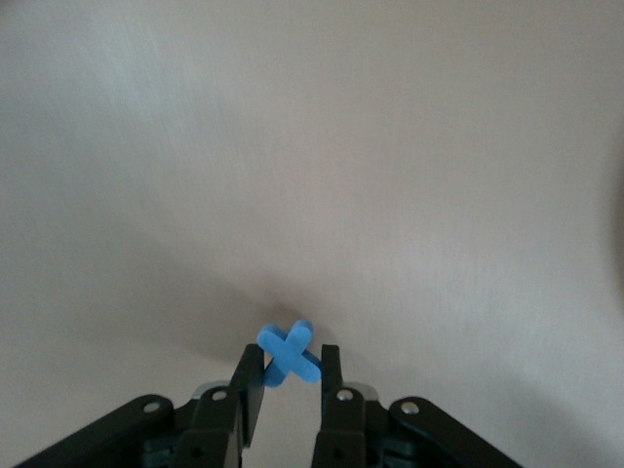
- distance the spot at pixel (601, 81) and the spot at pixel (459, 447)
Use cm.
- Around 18.1cm
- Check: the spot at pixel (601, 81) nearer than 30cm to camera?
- Yep
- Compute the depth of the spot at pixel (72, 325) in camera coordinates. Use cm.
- Around 16.9cm
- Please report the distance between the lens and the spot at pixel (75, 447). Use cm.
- Around 9.3cm
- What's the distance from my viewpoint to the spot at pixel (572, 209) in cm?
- Around 17.9cm
